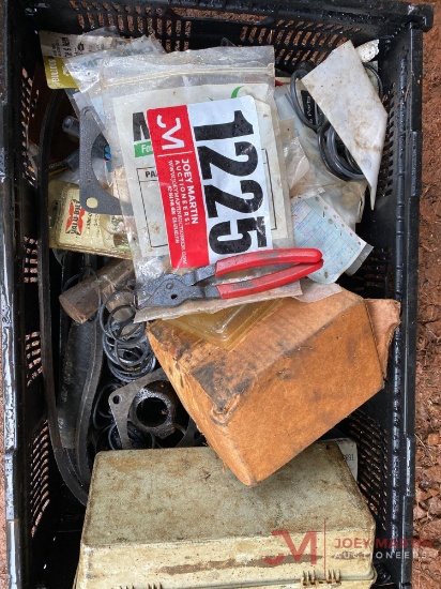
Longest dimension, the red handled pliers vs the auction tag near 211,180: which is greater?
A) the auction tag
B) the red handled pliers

B)

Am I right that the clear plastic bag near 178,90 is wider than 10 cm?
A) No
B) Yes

B)

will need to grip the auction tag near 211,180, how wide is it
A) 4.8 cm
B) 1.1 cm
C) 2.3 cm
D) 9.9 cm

D)

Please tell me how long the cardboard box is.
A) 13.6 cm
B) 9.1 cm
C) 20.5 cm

C)

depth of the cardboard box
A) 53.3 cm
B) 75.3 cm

B)

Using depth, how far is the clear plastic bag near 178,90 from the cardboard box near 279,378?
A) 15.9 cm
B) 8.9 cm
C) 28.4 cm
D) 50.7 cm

C)

